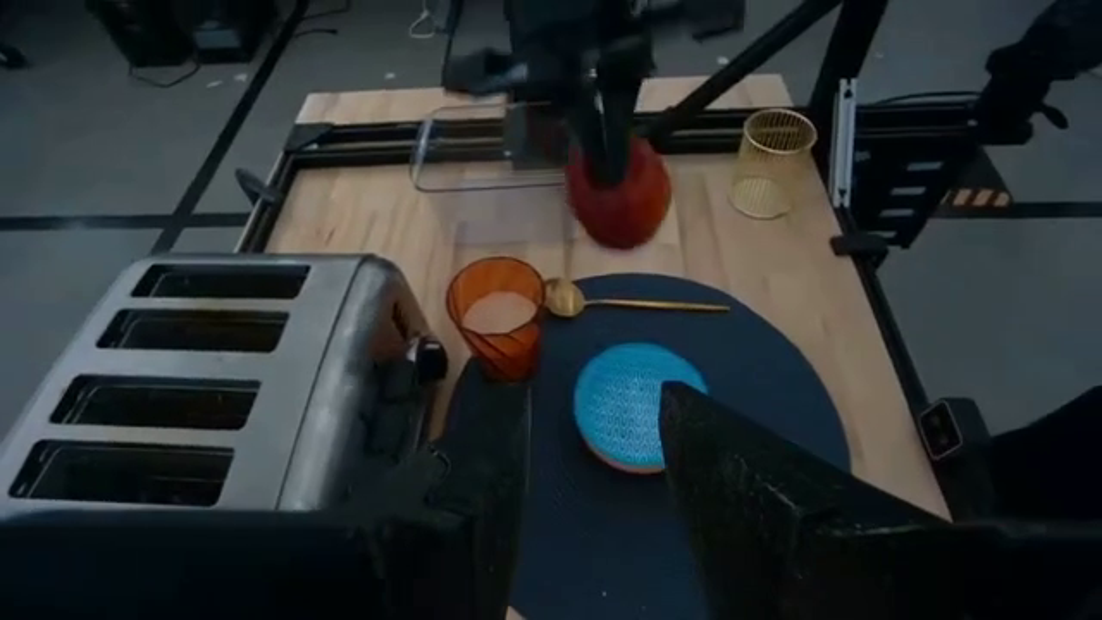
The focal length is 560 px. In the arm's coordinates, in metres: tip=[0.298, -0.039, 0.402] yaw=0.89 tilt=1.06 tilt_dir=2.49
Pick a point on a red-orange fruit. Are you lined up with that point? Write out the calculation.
Red-orange fruit: pixel (622, 195)
Where the gripper would land if it went straight down: below the image
Offset right in the image ≈ 0.029 m
Offset up in the image ≈ 0.250 m
Image right, in the arm's axes = (cos(yaw), sin(yaw)) = (cos(0.89), sin(0.89)) = (0.629, 0.777)
Image up, in the arm's axes = (-sin(yaw), cos(yaw)) = (-0.777, 0.629)
Move = offset right × image right + offset up × image up = 0.029 × (0.629, 0.777) + 0.250 × (-0.777, 0.629) = (-0.176, 0.180) m
Target = tip + move = (0.298, -0.039) + (-0.176, 0.180) = (0.122, 0.141) m
Distance to move = √((-0.176)² + 0.180²) = 0.252 m
Lined up (within 0.02 m)? 0.252 ≥ 0.02, so no
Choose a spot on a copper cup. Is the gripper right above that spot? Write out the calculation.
Copper cup: pixel (500, 317)
Where the gripper would land if it went straight down: below the image
Offset right in the image ≈ -0.078 m
Offset up in the image ≈ 0.290 m
Image right, in the arm's axes = (cos(yaw), sin(yaw)) = (cos(0.89), sin(0.89)) = (0.629, 0.777)
Image up, in the arm's axes = (-sin(yaw), cos(yaw)) = (-0.777, 0.629)
Move = offset right × image right + offset up × image up = -0.078 × (0.629, 0.777) + 0.290 × (-0.777, 0.629) = (-0.274, 0.122) m
Target = tip + move = (0.298, -0.039) + (-0.274, 0.122) = (0.024, 0.083) m
Distance to move = √((-0.274)² + 0.122²) = 0.300 m
Lined up (within 0.02 m)? 0.300 ≥ 0.02, so no
